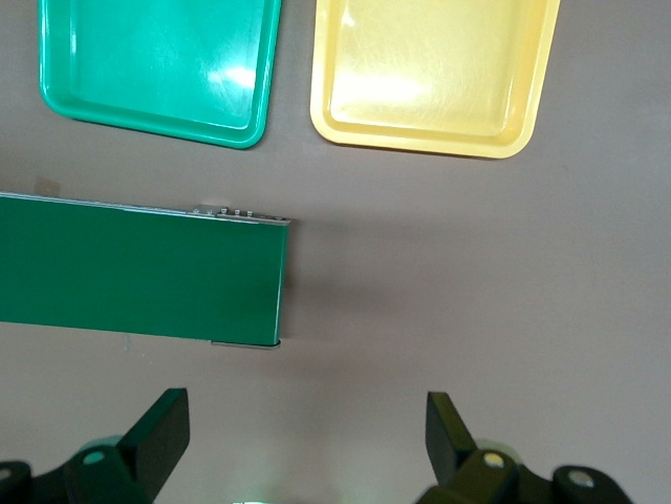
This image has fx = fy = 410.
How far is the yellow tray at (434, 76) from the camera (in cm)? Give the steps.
Real size ≈ 26.4 cm
Edge pixels: (314, 66), (543, 80)
Size in pixels = √((543 − 314)² + (80 − 66)²) = 229 px
Depth = focal length × real size / size in pixels = 410 × 26.4 / 229 = 47.3 cm
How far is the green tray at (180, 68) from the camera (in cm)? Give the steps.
Real size ≈ 25.5 cm
Edge pixels: (40, 74), (271, 74)
Size in pixels = 271 − 40 = 231 px
Depth = focal length × real size / size in pixels = 410 × 25.5 / 231 = 45.3 cm
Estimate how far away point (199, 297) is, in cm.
47.4
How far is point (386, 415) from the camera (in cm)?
60.3
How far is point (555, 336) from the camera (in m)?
0.577
